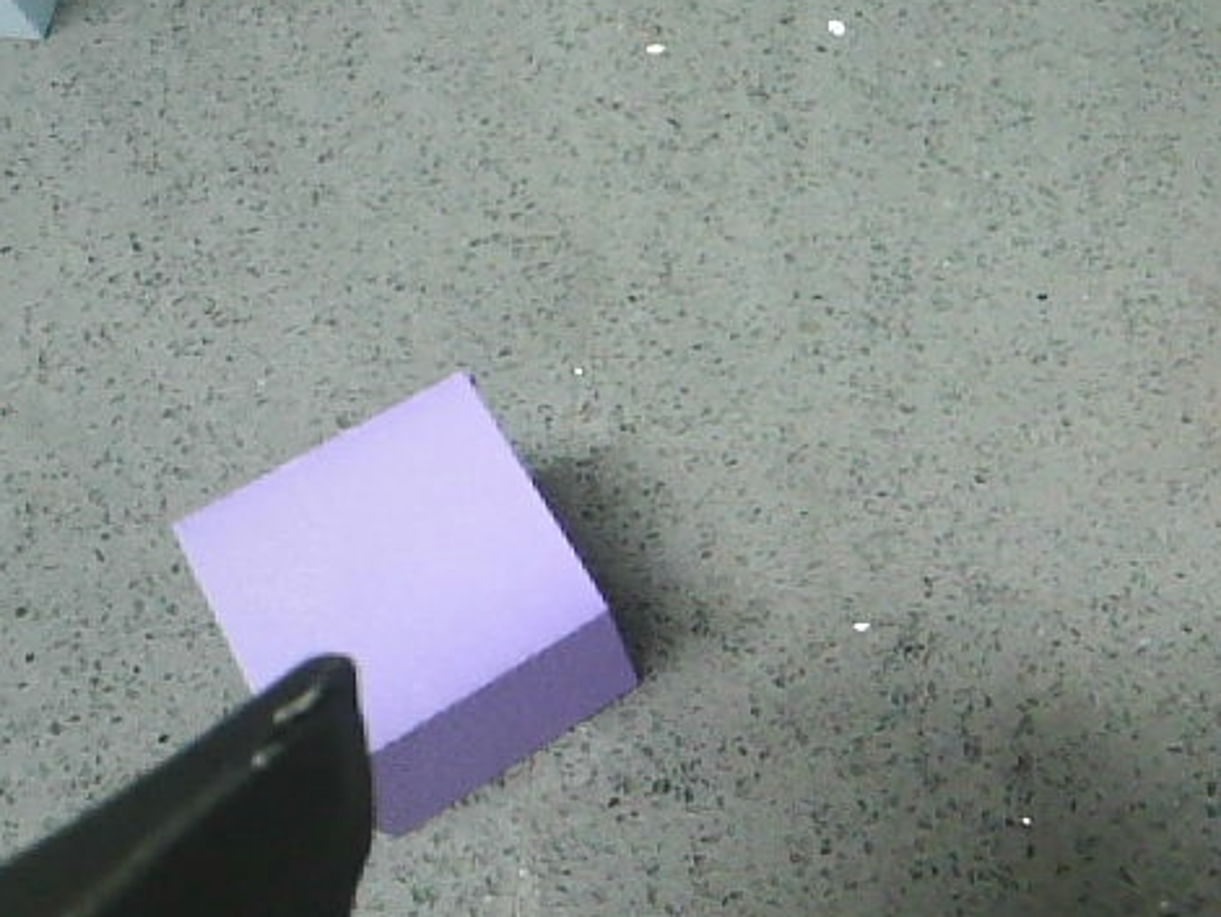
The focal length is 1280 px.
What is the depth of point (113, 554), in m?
0.30
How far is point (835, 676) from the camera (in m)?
0.29
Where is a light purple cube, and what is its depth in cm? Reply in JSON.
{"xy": [406, 552], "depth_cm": 24.2}
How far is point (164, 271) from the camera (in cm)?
33.6
